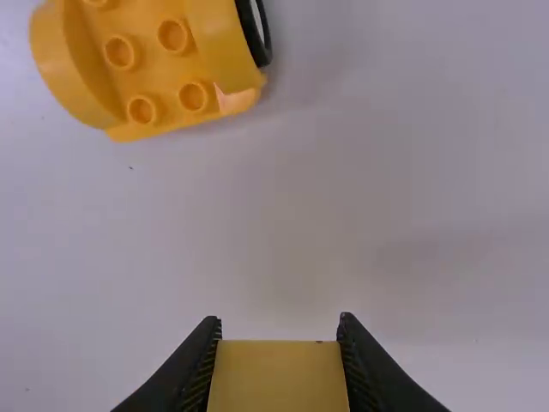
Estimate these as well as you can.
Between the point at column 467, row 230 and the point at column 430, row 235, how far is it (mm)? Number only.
13

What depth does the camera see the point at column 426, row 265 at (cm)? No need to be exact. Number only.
13

